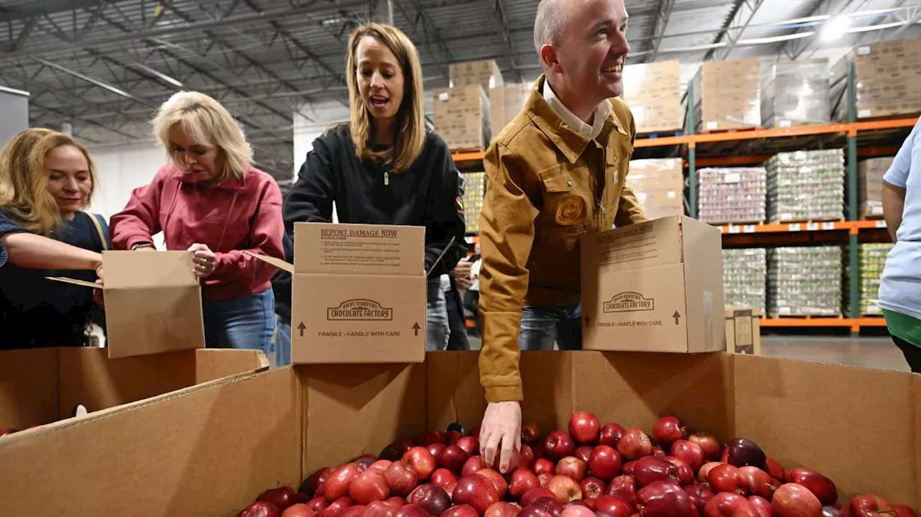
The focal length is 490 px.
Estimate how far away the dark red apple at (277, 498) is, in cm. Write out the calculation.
Opposite edges: (256, 499), (298, 499)
True span: about 10.8 cm
Span in the image = 298 - 256 = 42 px
Distance from the camera = focal length * true span / span in the image = 490 * 10.8 / 42 = 126.0 cm
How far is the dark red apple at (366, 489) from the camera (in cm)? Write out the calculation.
Opposite edges: (348, 489), (389, 489)
True span: about 10.7 cm
Span in the image = 389 - 348 = 41 px
Distance from the camera = focal length * true span / span in the image = 490 * 10.7 / 41 = 127.9 cm
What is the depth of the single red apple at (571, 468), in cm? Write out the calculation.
Opposite edges: (557, 462), (587, 472)
True span: about 9.1 cm
Span in the image = sqrt((587 - 557)^2 + (472 - 462)^2) = 32 px
Distance from the camera = focal length * true span / span in the image = 490 * 9.1 / 32 = 139.3 cm
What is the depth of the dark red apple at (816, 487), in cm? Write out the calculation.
Opposite edges: (789, 469), (836, 501)
True span: about 13.7 cm
Span in the image = sqrt((836 - 789)^2 + (501 - 469)^2) = 57 px
Distance from the camera = focal length * true span / span in the image = 490 * 13.7 / 57 = 117.8 cm
